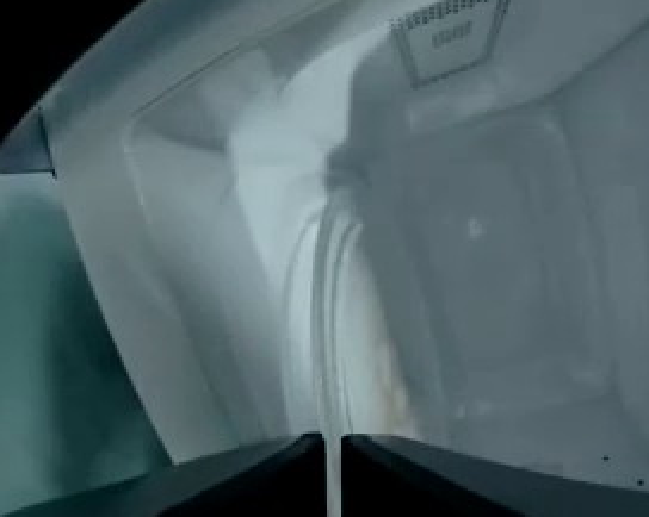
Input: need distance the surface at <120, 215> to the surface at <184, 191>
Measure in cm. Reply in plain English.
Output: Measured point to point, the surface at <120, 215> and the surface at <184, 191> are 1.8 cm apart.
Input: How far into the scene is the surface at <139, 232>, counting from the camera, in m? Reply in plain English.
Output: The estimated depth of the surface at <139, 232> from the camera is 0.078 m.
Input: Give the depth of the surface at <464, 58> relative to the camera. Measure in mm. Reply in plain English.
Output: From the viewpoint of this photo, the surface at <464, 58> is 191 mm away.
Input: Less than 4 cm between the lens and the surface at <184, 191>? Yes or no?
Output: No
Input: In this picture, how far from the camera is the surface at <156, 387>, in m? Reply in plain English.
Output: The camera is separated from the surface at <156, 387> by 0.087 m.
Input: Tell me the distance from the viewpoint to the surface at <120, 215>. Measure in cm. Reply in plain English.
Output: Measured from the camera, the surface at <120, 215> is 7.9 cm away.
